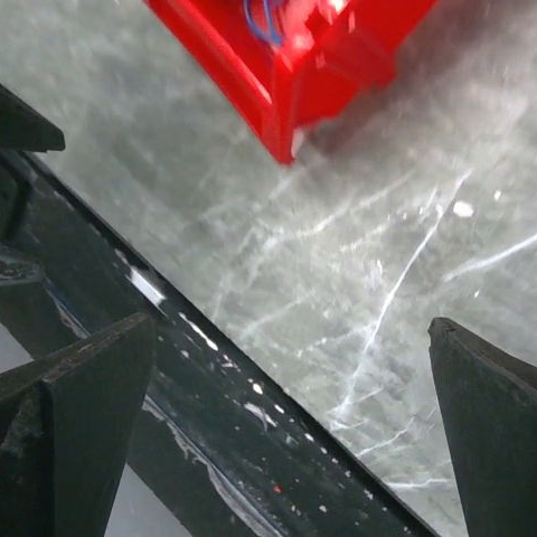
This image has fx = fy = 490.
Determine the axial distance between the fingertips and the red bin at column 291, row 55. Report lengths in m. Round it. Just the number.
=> 0.07
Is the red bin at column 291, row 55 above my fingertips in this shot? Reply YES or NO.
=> YES
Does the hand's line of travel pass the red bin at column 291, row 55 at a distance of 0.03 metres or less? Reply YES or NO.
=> NO
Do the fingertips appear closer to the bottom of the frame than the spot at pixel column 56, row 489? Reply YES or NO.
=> NO
